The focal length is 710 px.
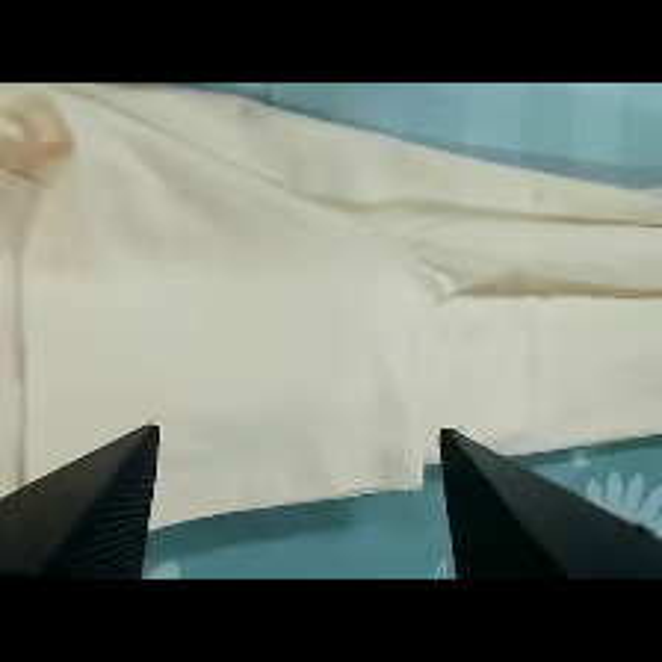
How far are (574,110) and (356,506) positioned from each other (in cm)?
26.8

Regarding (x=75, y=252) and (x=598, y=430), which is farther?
(x=598, y=430)

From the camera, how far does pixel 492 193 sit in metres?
0.40

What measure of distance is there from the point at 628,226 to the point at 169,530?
1.094 feet

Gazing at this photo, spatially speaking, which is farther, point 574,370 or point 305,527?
point 574,370

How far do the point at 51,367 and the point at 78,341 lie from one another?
1.5cm

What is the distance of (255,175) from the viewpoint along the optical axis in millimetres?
332

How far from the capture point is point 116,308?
0.991 feet

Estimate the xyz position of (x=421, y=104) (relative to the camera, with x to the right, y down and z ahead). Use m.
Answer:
(0.059, -0.125, 0.373)

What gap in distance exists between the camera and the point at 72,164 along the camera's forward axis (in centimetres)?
29.4

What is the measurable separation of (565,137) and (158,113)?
246 mm

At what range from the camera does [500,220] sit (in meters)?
0.40

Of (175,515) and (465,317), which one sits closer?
(175,515)

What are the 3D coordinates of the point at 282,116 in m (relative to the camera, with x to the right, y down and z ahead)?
(-0.012, -0.108, 0.337)

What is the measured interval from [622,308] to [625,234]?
46 millimetres

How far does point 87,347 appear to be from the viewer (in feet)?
0.97

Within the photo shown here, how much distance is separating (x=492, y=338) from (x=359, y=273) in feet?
0.31

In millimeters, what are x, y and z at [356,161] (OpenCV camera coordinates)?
(24, -91, 357)

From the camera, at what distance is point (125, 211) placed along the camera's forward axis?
0.30 metres

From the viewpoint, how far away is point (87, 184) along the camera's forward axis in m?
0.30

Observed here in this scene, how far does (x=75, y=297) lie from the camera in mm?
294
